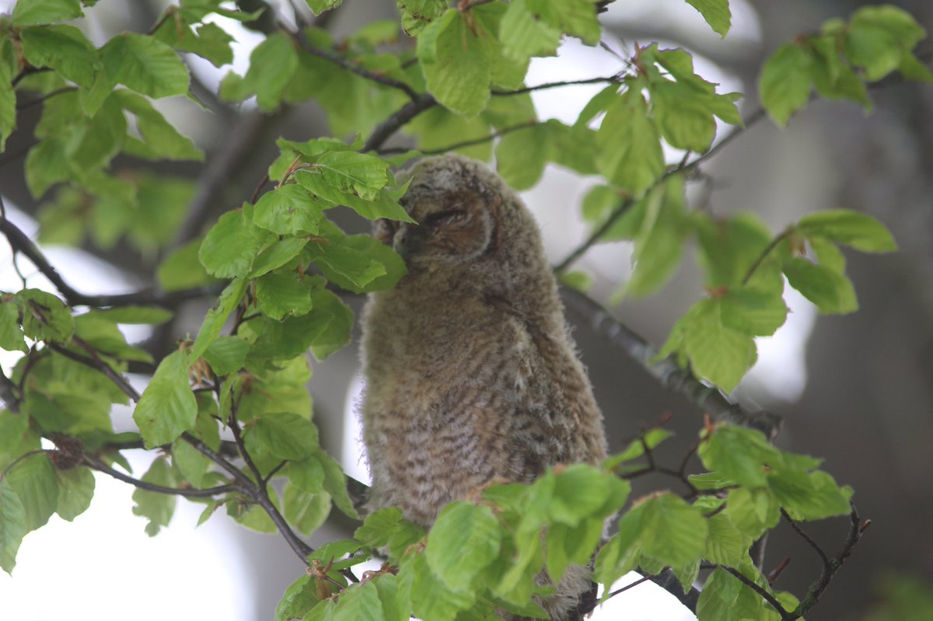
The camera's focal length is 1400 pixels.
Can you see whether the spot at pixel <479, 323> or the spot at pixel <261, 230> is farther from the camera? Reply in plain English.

Of the spot at pixel <479, 323> and the spot at pixel <261, 230>, the more distant from the viewpoint is the spot at pixel <479, 323>.

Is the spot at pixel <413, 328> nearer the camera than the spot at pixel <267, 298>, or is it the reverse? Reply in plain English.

For the spot at pixel <413, 328> versus the spot at pixel <267, 298>, closer to the camera is the spot at pixel <267, 298>.

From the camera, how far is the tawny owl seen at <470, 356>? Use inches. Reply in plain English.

The distance between the lens and the tawny owl seen at <470, 356> is 29.7in.

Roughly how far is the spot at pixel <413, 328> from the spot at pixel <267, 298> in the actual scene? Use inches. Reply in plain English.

From the spot at pixel <413, 328> to the spot at pixel <267, 298> it is 4.9in.

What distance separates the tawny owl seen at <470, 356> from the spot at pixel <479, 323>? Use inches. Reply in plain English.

The actual distance between the tawny owl seen at <470, 356> and the spot at pixel <479, 323> is close to 0.8in.

